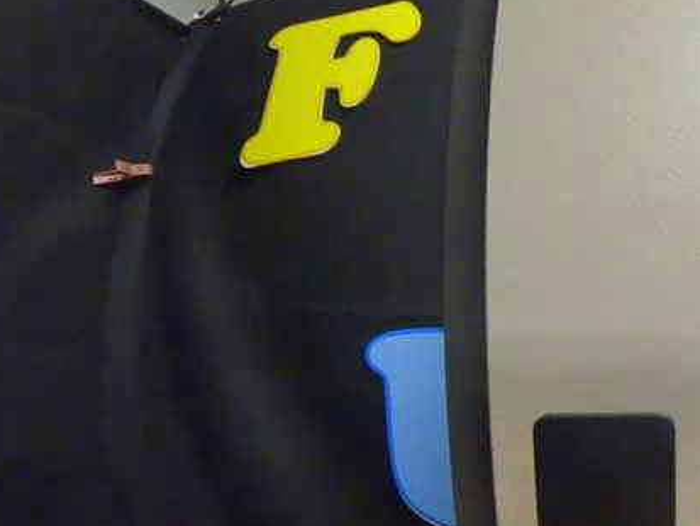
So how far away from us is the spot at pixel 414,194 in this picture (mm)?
668 mm

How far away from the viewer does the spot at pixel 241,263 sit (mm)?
733 mm

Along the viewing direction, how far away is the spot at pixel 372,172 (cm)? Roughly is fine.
69 cm

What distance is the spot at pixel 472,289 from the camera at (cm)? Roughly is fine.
13 cm

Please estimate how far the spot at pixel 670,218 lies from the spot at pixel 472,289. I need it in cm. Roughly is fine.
5 cm

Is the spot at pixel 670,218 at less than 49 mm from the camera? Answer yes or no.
no

